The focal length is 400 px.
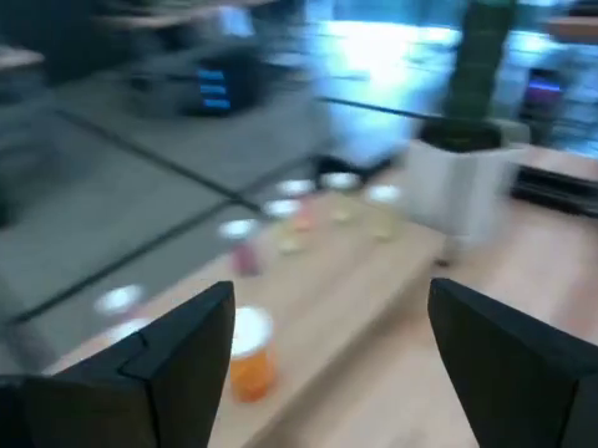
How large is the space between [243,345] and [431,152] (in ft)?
0.994

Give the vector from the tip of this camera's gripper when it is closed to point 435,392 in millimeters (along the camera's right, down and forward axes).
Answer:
(115, 133, 256)

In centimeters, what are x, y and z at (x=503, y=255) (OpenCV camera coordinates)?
(25.7, 4.0, 50.6)

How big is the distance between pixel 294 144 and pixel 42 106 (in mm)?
1716

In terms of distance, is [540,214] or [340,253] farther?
[540,214]

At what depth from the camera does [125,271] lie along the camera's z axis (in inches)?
73.89

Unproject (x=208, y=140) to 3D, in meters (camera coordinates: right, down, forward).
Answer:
(-0.702, -0.653, 3.133)

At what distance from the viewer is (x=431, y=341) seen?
41.2 centimetres

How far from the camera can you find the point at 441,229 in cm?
50.3

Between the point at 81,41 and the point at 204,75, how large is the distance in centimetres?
106.2

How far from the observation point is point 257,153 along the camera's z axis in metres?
2.862

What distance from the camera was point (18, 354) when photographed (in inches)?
59.72

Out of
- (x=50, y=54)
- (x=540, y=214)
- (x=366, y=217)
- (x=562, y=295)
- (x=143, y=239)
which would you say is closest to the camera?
(x=562, y=295)

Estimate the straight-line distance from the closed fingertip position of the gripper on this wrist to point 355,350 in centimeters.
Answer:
32.6

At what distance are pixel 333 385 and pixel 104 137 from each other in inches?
135.67

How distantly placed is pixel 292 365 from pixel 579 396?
0.314m

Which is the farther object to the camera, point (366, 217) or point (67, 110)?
point (67, 110)

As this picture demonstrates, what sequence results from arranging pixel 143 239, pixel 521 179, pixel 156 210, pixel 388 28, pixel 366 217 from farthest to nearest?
1. pixel 388 28
2. pixel 156 210
3. pixel 143 239
4. pixel 521 179
5. pixel 366 217

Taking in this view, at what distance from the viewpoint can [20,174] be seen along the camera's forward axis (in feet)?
9.180

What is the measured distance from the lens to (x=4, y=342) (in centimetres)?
156.7

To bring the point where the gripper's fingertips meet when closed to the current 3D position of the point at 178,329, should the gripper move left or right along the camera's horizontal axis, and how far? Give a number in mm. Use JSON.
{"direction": "left", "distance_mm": 31}

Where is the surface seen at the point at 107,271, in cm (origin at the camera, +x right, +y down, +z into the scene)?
(-90.7, 22.7, 189.3)

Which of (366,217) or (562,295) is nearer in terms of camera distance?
(562,295)

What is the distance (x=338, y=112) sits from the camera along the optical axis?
3397 mm

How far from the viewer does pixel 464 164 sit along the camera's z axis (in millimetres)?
441

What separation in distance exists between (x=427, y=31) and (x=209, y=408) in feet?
16.381

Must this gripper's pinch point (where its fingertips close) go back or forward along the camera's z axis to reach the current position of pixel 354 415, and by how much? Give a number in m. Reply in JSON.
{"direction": "forward", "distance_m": 0.246}
